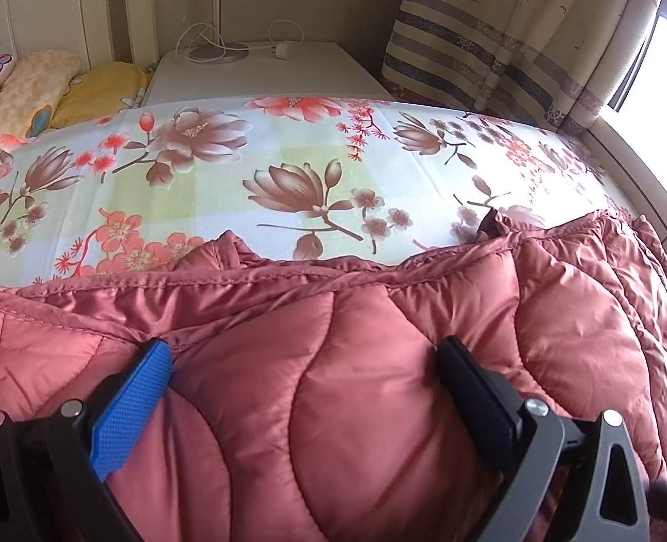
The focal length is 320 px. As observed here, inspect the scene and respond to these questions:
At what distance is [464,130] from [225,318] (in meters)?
0.29

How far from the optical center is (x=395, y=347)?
0.354 feet

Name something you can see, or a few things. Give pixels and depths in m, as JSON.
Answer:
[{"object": "bed", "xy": [222, 181], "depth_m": 0.182}, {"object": "pink quilted jacket", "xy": [356, 403], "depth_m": 0.091}]

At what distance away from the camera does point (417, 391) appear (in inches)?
3.93

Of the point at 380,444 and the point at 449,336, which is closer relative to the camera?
the point at 380,444

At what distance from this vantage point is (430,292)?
129 mm

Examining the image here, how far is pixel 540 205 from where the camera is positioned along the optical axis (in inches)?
9.51

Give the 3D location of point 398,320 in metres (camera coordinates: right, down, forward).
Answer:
(0.024, 0.019, 0.117)

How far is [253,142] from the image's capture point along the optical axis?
0.684ft

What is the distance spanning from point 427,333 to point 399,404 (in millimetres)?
34

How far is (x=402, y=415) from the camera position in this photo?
9.3 centimetres

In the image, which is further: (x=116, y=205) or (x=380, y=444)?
(x=116, y=205)

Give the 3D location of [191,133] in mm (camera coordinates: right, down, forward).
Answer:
(-103, -101, 203)

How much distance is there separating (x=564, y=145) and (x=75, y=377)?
1.848ft

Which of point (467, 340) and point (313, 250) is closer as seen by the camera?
point (467, 340)

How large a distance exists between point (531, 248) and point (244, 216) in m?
0.16

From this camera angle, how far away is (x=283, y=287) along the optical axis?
0.401 feet

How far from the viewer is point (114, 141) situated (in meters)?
0.19
